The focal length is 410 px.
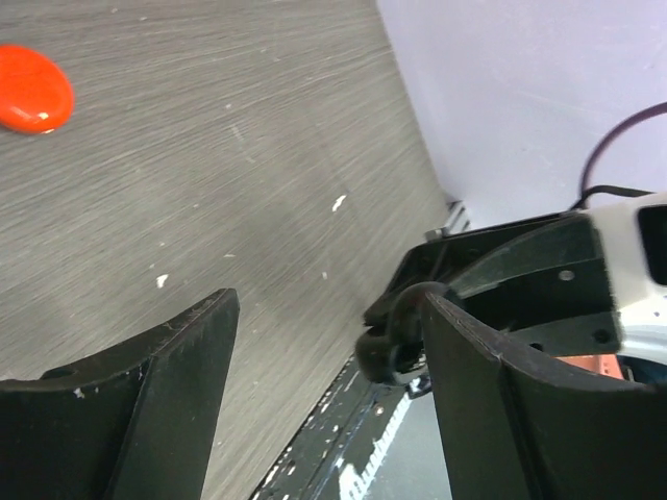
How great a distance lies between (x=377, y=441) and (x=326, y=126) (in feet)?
1.221

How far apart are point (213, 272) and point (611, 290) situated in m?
0.272

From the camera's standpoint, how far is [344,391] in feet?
1.448

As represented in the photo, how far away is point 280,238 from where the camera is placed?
399 millimetres

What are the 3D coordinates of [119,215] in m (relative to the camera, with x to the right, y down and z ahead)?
(-0.149, -0.025, 0.282)

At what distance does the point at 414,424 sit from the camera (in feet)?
1.774

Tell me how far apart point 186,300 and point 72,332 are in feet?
0.263

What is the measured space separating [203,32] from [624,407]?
0.404 m

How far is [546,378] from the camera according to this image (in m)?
0.070

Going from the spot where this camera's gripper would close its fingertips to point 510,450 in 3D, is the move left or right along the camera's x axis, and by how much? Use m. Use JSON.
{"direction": "right", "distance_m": 0.035}

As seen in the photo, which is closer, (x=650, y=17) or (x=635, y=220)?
(x=635, y=220)

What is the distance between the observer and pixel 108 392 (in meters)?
0.064

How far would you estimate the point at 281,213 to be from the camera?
15.89 inches

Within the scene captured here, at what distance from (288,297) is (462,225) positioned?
45.6cm

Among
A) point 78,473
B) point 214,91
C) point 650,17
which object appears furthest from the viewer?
point 650,17

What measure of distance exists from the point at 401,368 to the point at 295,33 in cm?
41.4

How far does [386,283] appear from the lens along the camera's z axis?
1.758ft

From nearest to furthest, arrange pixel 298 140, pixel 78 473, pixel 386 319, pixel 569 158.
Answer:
pixel 78 473
pixel 386 319
pixel 298 140
pixel 569 158

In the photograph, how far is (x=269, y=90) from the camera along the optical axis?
412mm

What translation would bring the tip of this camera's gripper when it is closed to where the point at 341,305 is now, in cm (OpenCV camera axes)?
(1.1, 4.4, 30.9)

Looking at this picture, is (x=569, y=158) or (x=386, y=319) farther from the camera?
(x=569, y=158)

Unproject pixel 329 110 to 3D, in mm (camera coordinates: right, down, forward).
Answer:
(-5, -168, 486)

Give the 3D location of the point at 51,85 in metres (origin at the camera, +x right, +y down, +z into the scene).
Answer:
(-0.169, -0.099, 0.241)

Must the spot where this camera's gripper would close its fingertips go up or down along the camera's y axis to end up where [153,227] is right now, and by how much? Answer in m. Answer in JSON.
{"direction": "up", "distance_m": 0.035}

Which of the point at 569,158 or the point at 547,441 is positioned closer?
the point at 547,441

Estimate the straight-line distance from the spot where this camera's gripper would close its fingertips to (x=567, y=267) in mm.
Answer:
136

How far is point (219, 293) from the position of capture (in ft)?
0.451
